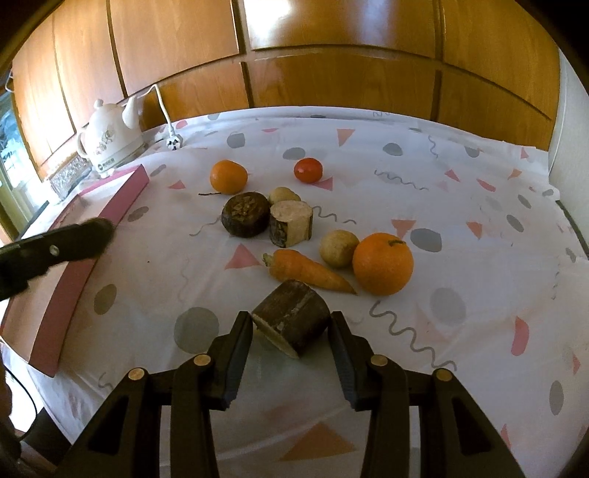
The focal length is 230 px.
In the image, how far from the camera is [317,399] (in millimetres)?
97

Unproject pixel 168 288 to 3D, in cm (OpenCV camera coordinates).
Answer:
(-9.1, 2.4, 15.1)

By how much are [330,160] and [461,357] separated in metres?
0.254

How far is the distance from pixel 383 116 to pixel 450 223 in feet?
0.954

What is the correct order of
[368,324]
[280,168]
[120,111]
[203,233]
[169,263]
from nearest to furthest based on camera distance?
[368,324]
[169,263]
[203,233]
[280,168]
[120,111]

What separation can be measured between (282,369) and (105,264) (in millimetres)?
199

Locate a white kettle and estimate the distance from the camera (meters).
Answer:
(110, 142), 0.335 meters

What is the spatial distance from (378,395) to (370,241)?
9.0 cm

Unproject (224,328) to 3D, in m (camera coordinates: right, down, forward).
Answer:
(-0.040, 0.044, 0.128)

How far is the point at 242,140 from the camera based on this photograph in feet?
1.007

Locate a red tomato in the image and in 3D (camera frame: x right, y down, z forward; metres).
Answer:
(308, 169), at (0.020, -0.090, 0.222)

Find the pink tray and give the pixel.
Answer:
[69,290]

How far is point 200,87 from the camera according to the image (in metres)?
0.382

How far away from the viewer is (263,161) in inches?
10.88

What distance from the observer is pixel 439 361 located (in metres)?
0.100

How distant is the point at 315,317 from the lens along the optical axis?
103 mm

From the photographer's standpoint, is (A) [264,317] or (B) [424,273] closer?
(A) [264,317]

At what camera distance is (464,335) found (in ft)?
0.351

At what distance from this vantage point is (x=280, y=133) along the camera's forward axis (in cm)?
29.4

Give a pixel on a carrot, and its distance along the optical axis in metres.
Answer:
[307,270], 0.141 metres

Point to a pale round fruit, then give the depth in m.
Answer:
(339, 248), 0.144 m

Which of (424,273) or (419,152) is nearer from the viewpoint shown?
(424,273)
